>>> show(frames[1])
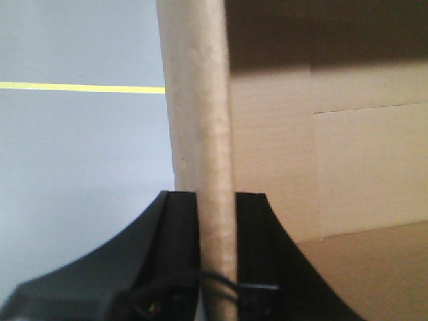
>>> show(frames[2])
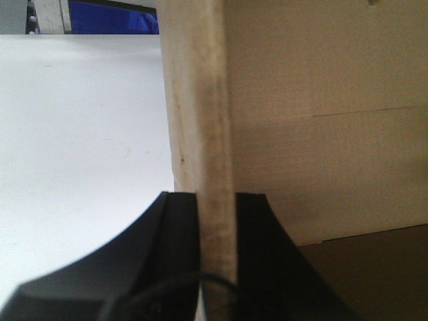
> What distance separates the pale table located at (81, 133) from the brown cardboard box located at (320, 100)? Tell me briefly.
Around 39.5 centimeters.
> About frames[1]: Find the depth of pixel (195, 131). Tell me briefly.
About 9.9 centimeters.
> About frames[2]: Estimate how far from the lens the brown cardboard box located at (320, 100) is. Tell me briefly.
Close to 32.7 centimeters.
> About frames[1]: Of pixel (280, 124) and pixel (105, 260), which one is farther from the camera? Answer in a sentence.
Pixel (280, 124) is the more distant one.
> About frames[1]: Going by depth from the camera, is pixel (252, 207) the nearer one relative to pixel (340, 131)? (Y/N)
Y
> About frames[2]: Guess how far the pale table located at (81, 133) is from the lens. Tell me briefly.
Approximately 55.0 centimeters.
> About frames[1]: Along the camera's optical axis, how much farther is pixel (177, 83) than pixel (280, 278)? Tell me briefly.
6.1 centimeters, approximately.
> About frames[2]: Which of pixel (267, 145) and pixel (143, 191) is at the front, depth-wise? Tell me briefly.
Pixel (267, 145), by the look of it.
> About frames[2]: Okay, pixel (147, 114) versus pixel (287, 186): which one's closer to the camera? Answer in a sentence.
The nearer one is pixel (287, 186).
